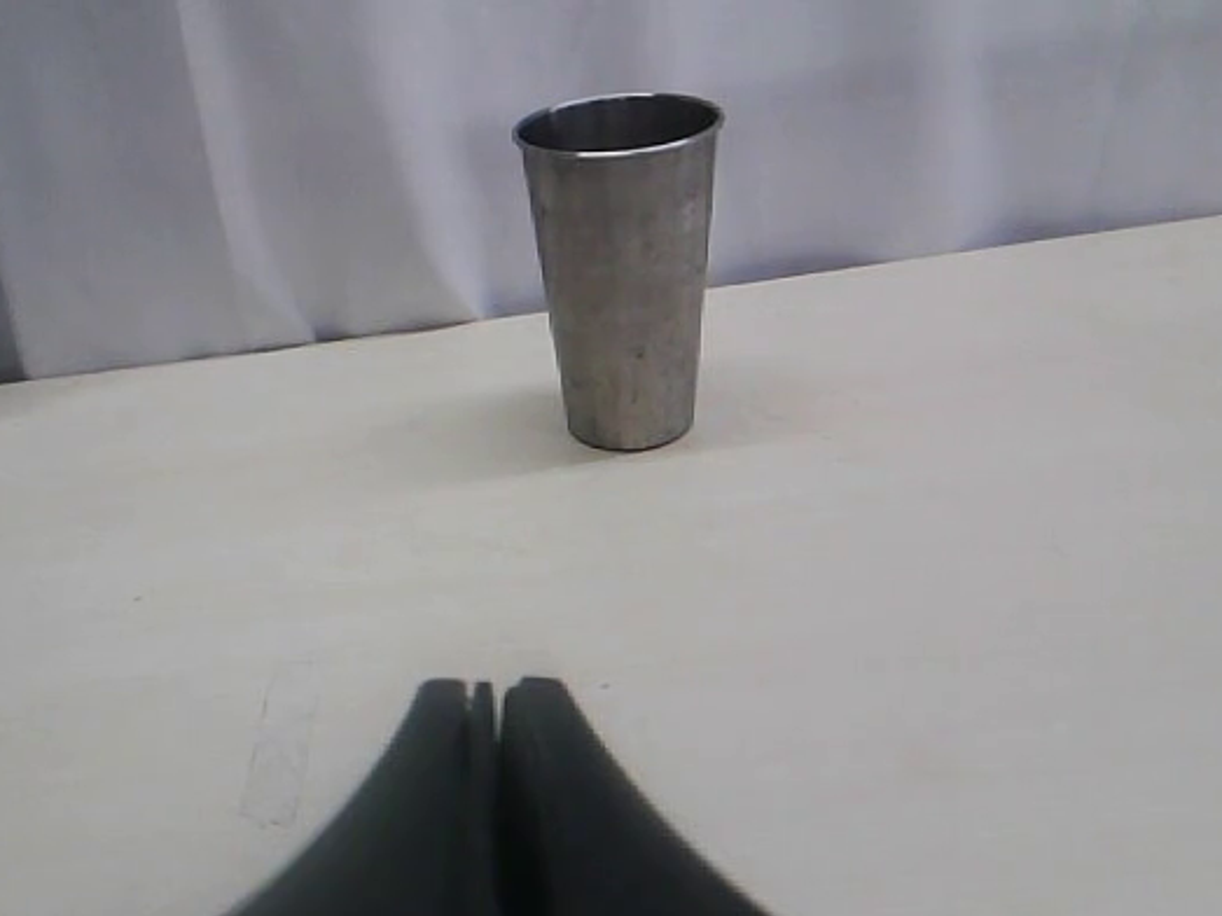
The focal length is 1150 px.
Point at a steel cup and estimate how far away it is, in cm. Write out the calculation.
Pixel: (627, 281)
Endpoints: (612, 94), (676, 441)
Span in pixels = √((676 - 612)² + (441 - 94)²) = 353 px
Physical span ≈ 16.1 cm
Distance = focal length × physical span / span in pixels = 1150 × 16.1 / 353 = 52.5 cm
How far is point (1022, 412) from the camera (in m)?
0.533
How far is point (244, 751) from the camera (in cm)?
39.6
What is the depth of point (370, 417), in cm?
59.8
